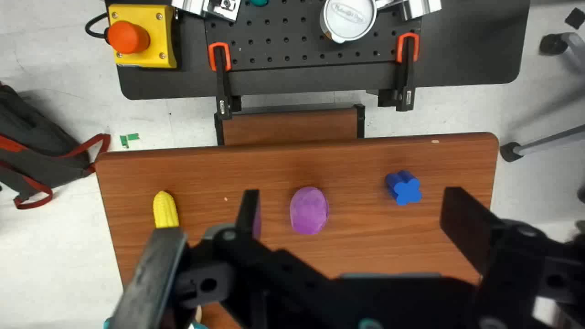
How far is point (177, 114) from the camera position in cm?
119.6

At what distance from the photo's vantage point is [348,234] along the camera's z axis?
52.9cm

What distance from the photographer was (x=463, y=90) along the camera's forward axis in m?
1.204

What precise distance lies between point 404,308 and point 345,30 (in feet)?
1.261

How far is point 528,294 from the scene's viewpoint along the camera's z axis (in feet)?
0.273

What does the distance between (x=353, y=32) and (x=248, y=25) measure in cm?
13.8

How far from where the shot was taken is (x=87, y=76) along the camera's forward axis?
114.2 centimetres

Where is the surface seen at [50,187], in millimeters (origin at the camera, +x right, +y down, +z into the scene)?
(-865, 79, 1198)

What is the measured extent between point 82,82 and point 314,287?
1.325m

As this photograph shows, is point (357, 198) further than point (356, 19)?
Yes

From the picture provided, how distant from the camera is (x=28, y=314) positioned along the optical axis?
56.42 inches

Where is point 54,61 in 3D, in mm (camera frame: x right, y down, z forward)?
(-800, -347, 1125)

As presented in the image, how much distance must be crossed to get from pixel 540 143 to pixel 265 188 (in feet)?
3.661

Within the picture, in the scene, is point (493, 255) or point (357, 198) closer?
point (493, 255)

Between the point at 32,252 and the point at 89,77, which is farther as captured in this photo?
the point at 32,252

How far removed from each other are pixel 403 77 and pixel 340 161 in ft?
0.475

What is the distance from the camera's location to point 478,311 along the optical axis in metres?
0.074

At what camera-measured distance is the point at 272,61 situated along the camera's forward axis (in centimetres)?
45.4

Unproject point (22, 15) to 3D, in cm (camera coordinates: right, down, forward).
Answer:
(-87.2, -48.3, 108.0)

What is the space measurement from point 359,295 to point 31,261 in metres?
1.703

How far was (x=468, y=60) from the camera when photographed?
0.465 m

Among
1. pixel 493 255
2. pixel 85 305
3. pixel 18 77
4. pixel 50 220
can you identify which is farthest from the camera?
pixel 85 305

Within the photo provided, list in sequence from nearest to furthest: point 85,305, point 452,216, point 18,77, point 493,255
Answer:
point 493,255, point 452,216, point 18,77, point 85,305
